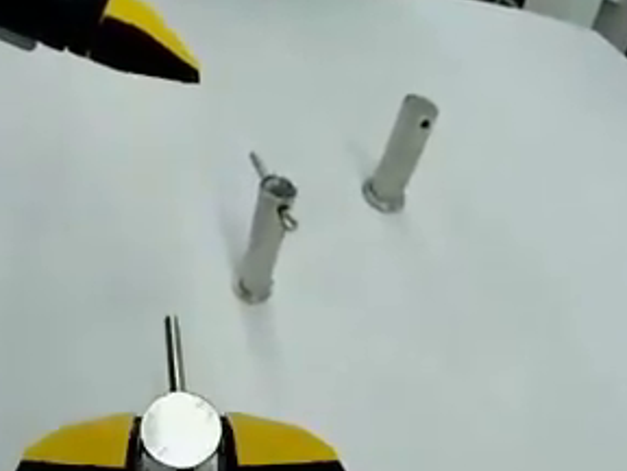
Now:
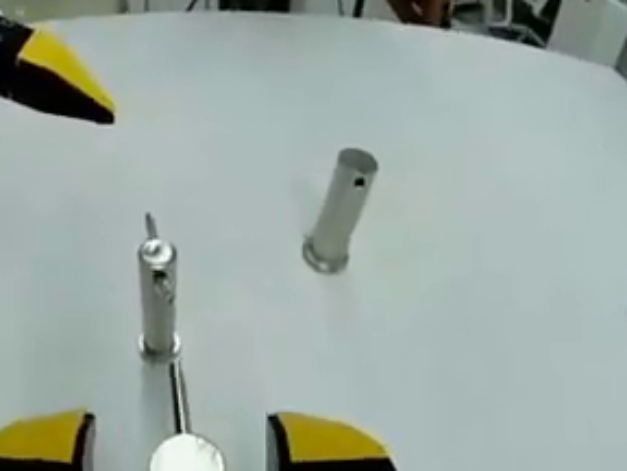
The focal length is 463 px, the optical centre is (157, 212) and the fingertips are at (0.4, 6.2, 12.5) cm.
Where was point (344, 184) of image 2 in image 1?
[410, 126]
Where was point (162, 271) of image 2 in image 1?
[284, 204]
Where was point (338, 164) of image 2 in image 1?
[403, 108]
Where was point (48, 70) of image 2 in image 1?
[136, 28]
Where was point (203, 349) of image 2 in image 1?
[292, 289]
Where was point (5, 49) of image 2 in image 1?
[88, 6]
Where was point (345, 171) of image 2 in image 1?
[410, 114]
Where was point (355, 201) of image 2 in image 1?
[419, 143]
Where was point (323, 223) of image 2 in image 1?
[385, 165]
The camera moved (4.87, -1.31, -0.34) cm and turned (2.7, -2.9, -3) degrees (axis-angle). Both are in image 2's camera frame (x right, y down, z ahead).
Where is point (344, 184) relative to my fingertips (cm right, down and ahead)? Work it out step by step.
Match in image 1: (410, 126)
Lens distortion: too large to triangulate
Estimated depth ≈ 19.7 cm
Right of the camera ≈ 8.5 cm
Down from the camera ≈ -1.3 cm
From the fingertips = (right, down, depth) − fingertips = (8.5, -1.3, 19.7) − (0.4, 6.2, 12.5) = (8.1, -7.5, 7.2) cm
If I closed now, would that point be between the fingertips? no
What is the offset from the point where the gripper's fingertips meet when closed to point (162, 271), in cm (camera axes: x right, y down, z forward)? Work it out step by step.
Match in image 1: (284, 204)
Lens distortion: small
With the camera's turn undone = (284, 204) rotated by (-2.7, 2.9, 3) degrees = (309, 233)
Disparity in x = 309 − 162 = 147 px
Pixels from centre = 309 − 157 = 152 px
Depth = (focal length × move right − pixels from centre × move ahead) / disparity = (463 × 4.87 − 152 × (-0.34)) / 147 = (2254.81 − (-51.68)) / 147 = 2306.49 / 147 = 15.7 cm
Right of the camera = (x − centre x) × depth / focal length = (162 − 157) × 15.7 / 463 = 0.2 cm
Down from the camera = (y − centre y) × depth / focal length = (271 − 212) × 15.7 / 463 = 2.0 cm
From the fingertips = (right, down, depth) − fingertips = (0.2, 2.0, 15.7) − (0.4, 6.2, 12.5) = (-0.2, -4.2, 3.2) cm
If I closed now, would that point be between the fingertips? no
